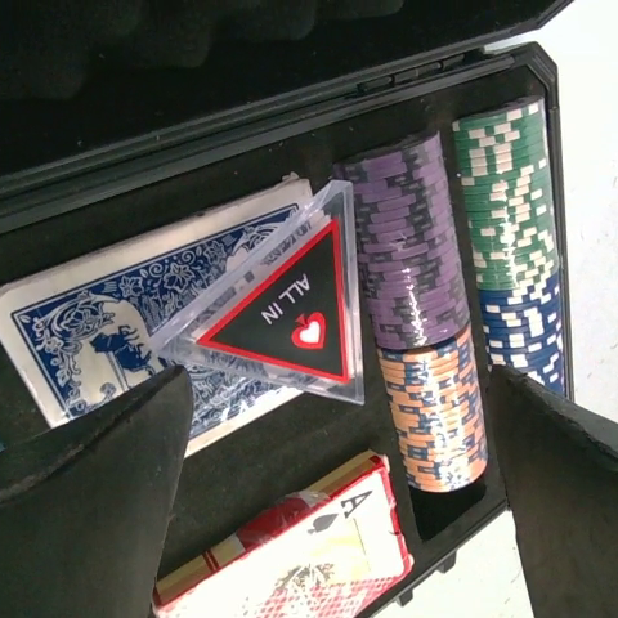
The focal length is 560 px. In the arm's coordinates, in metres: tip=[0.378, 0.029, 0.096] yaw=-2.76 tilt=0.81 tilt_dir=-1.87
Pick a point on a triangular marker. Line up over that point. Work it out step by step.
Triangular marker: pixel (267, 327)
Spot straight below the gripper: (300, 354)
Gap right in the image ≈ -0.011 m
Gap up in the image ≈ 0.010 m
Image right, in the arm's axes = (cos(yaw), sin(yaw)) = (cos(-2.76), sin(-2.76)) = (-0.928, -0.372)
Image up, in the arm's axes = (-sin(yaw), cos(yaw)) = (0.372, -0.928)
Move = gap right · image right + gap up · image up = -0.011 · (-0.928, -0.372) + 0.010 · (0.372, -0.928) = (0.014, -0.005) m
New position = tip + move = (0.378, 0.029) + (0.014, -0.005) = (0.392, 0.024) m
Length of the move = √(0.014² + (-0.005)²) = 0.015 m
Already lined up (within 0.02 m)? 0.015 < 0.02, so yes
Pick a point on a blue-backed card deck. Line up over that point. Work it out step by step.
Blue-backed card deck: pixel (74, 318)
Spot straight below the gripper: (300, 354)
Gap right in the image ≈ -0.059 m
Gap up in the image ≈ 0.019 m
Image right, in the arm's axes = (cos(yaw), sin(yaw)) = (cos(-2.76), sin(-2.76)) = (-0.928, -0.372)
Image up, in the arm's axes = (-sin(yaw), cos(yaw)) = (0.372, -0.928)
Move = gap right · image right + gap up · image up = -0.059 · (-0.928, -0.372) + 0.019 · (0.372, -0.928) = (0.062, 0.004) m
New position = tip + move = (0.378, 0.029) + (0.062, 0.004) = (0.440, 0.033) m
Length of the move = √(0.062² + 0.004²) = 0.062 m
Already lined up (within 0.02 m)? 0.062 ≥ 0.02, so no
